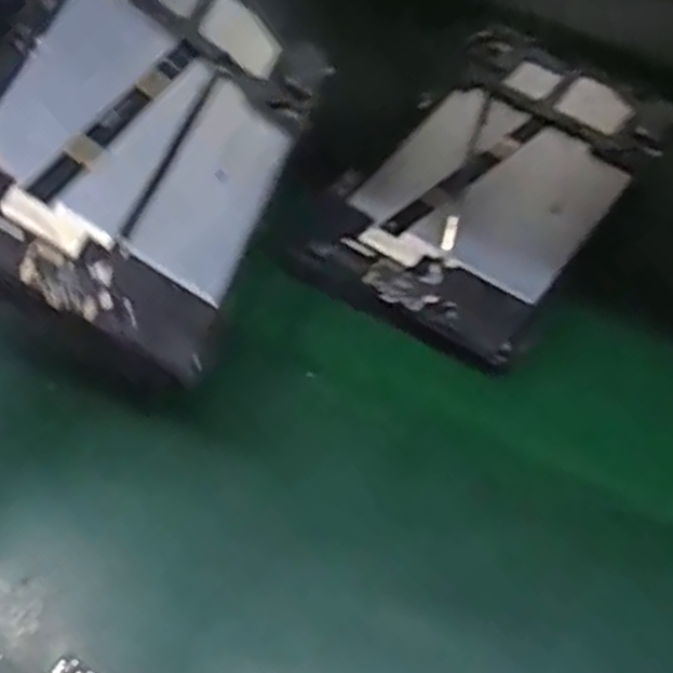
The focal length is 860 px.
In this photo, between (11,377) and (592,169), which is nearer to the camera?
(11,377)

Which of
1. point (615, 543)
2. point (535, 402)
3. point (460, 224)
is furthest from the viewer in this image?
point (460, 224)

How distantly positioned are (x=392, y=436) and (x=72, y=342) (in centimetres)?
19.1

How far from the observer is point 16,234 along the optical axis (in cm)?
40.0

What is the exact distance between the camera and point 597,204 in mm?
550

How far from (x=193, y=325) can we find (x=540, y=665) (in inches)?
9.45

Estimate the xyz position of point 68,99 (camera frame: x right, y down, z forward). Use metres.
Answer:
(-0.131, -0.112, 0.440)

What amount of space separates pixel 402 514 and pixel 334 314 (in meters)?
0.123

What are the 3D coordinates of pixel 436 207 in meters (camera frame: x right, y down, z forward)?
(0.061, -0.075, 0.545)

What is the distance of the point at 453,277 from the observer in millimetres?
510

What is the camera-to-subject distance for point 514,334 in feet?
1.621

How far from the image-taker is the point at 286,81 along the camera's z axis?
0.526 meters

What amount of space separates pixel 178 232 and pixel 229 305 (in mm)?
73

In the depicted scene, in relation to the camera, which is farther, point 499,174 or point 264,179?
point 499,174

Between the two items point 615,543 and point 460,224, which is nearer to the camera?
point 615,543

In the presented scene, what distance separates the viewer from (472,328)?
1.617 feet

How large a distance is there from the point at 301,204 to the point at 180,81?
0.098 metres

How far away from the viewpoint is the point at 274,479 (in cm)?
48.5

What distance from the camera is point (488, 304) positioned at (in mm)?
501

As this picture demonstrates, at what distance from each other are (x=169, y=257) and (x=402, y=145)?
203 mm

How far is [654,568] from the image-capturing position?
41.5cm

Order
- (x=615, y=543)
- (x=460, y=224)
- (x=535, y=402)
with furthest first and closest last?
(x=460, y=224), (x=535, y=402), (x=615, y=543)

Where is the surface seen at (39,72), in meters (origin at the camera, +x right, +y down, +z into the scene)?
(-0.144, -0.124, 0.439)
